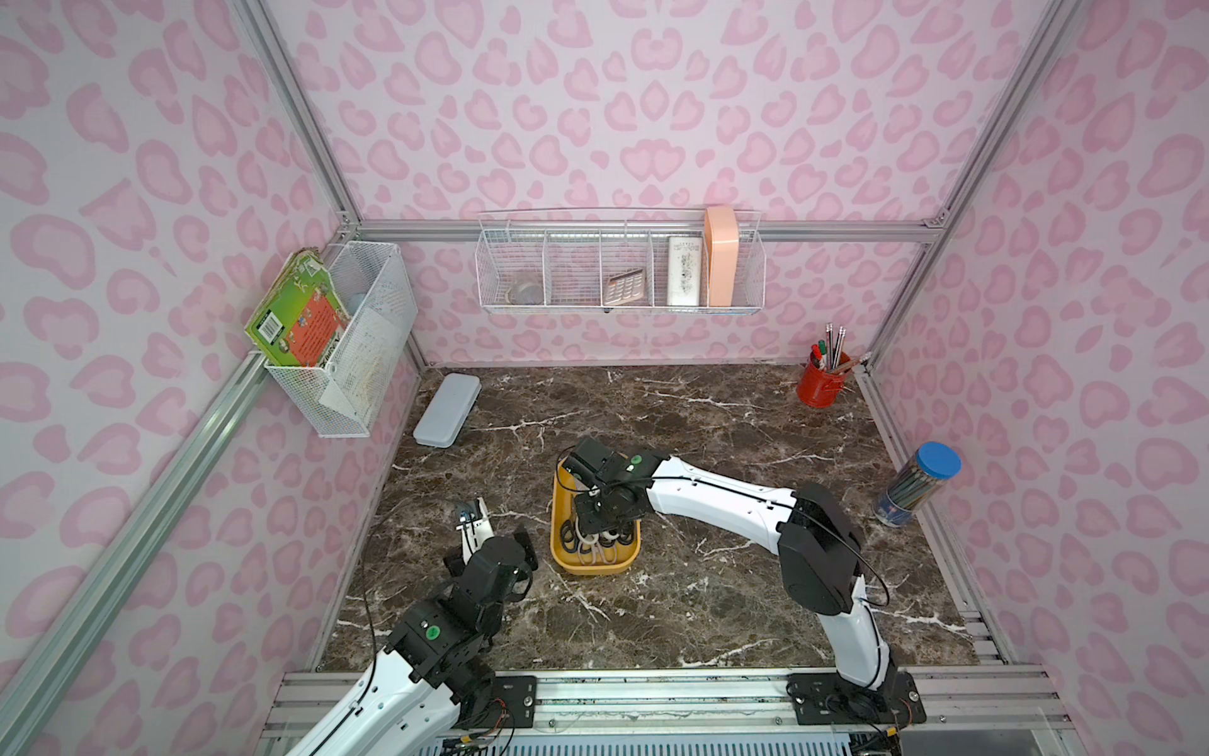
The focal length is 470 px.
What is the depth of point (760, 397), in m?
1.162
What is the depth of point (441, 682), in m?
0.548
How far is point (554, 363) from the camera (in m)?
1.259
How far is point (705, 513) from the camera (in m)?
0.578
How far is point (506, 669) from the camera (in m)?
0.787
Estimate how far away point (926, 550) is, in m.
0.909
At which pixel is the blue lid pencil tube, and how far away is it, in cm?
(922, 476), 81.4 cm
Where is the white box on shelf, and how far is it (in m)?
(684, 253), 0.935 m
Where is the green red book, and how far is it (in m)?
(298, 322), 0.729 m
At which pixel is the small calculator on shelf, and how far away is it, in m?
(630, 285), 0.959 m
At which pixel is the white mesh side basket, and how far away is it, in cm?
(327, 326), 79.5 cm
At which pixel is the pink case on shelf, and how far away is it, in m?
(721, 227), 0.831 m
